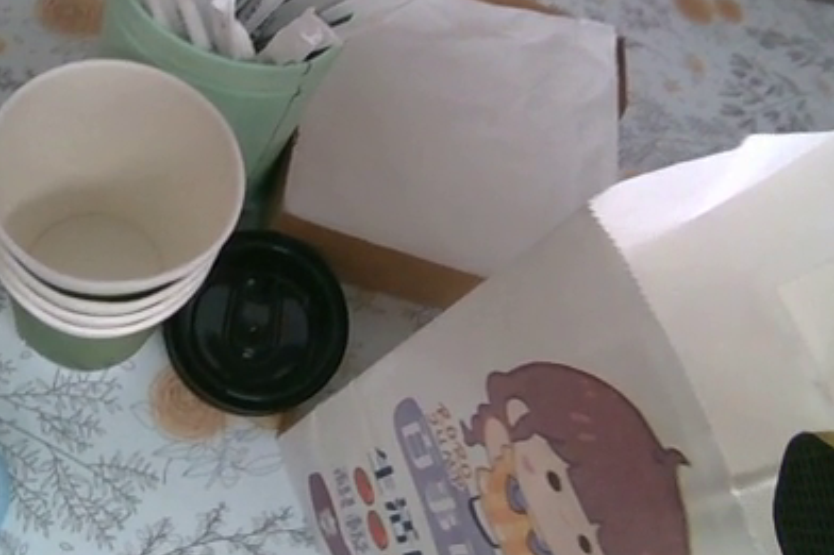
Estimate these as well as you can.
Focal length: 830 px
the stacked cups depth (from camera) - 36.3 cm
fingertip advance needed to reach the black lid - 27.6 cm
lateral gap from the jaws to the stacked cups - 11.0 cm to the left
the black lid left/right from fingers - 5.3 cm to the left
